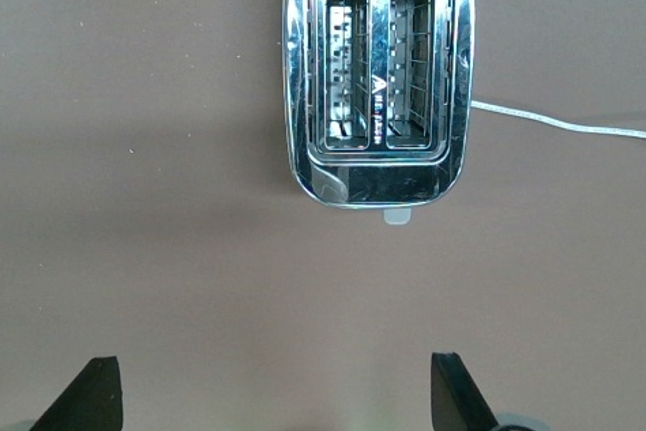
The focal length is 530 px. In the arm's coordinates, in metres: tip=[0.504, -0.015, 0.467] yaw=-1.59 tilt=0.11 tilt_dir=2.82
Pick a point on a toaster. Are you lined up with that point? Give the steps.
Toaster: at (379, 51)
Going straight down, the gripper lands at: (306, 167)
Offset right in the picture ≈ 0.059 m
Offset up in the picture ≈ 0.094 m
Picture right, in the arm's axes = (cos(yaw), sin(yaw)) = (cos(-1.59), sin(-1.59)) = (-0.019, -1.000)
Picture up, in the arm's axes = (-sin(yaw), cos(yaw)) = (1.000, -0.019)
Move = offset right * picture right + offset up * picture up = 0.059 * (-0.019, -1.000) + 0.094 * (1.000, -0.019) = (0.093, -0.061) m
Target = tip + move = (0.504, -0.015) + (0.093, -0.061) = (0.597, -0.076) m
Distance to move = sqrt(0.093^2 + (-0.061)^2) = 0.111 m
Lined up (within 0.02 m)? 0.111 >= 0.02, so no
